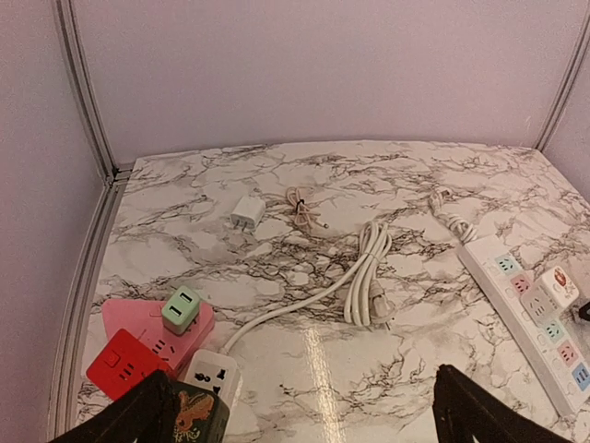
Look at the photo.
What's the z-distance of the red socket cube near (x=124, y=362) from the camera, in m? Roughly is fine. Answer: approx. 0.22 m
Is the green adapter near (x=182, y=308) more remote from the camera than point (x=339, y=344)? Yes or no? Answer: no
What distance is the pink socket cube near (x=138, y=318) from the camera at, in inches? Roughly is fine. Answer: approx. 12 in
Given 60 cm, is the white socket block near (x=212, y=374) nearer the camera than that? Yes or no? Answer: yes
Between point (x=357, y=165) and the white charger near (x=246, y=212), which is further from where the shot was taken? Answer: point (x=357, y=165)
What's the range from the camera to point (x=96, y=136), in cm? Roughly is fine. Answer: approx. 51 cm
